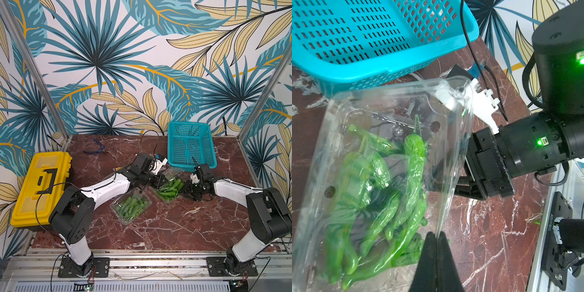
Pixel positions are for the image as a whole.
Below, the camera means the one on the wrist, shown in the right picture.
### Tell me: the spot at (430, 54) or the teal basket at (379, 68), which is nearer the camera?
teal basket at (379, 68)

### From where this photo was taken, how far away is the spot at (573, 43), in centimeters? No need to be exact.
10

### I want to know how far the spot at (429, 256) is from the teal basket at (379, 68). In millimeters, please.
138

